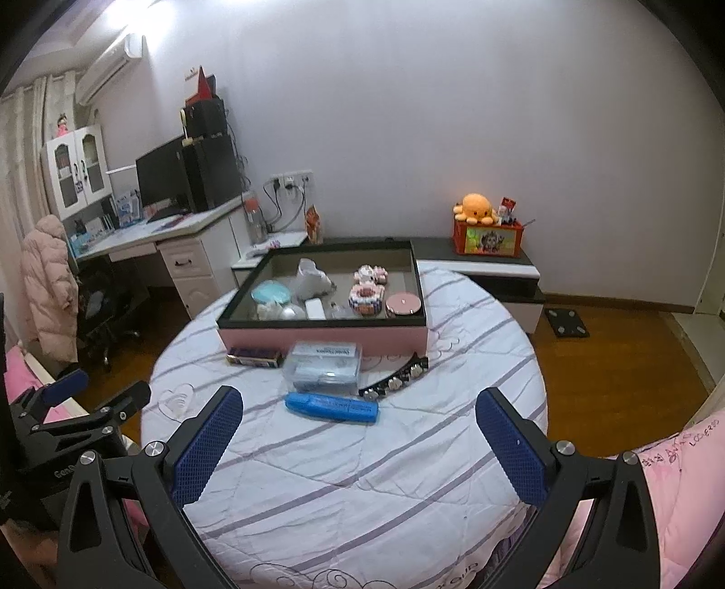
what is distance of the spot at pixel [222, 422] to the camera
8.9 centimeters
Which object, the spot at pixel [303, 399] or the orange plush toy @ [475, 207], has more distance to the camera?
the orange plush toy @ [475, 207]
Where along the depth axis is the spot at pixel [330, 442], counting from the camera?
25.9 centimeters
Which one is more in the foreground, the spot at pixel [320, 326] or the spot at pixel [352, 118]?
the spot at pixel [320, 326]
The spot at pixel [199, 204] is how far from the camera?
116.5 centimeters
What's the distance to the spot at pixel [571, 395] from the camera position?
96.0 centimeters
